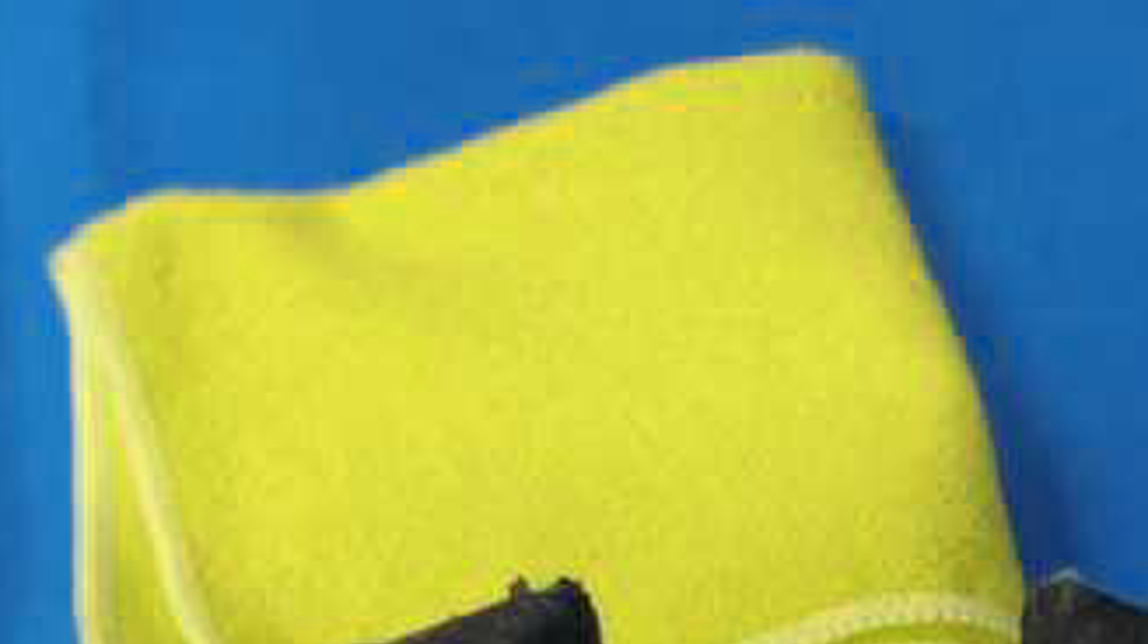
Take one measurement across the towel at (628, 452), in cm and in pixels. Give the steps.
True size ≈ 14.8 cm
Edge pixels: (77, 563), (969, 385)
Apparent size = sqrt((969 - 77)^2 + (563 - 385)^2) = 910 px
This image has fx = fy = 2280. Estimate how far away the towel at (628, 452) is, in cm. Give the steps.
Depth = focal length * true size / apparent size = 2280 * 14.8 / 910 = 37.1 cm
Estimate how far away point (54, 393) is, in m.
0.42
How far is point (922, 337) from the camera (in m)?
0.38
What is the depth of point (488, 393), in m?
0.39
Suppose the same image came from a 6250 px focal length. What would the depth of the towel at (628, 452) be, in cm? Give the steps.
Depth = focal length * true size / apparent size = 6250 * 14.8 / 910 = 101.6 cm
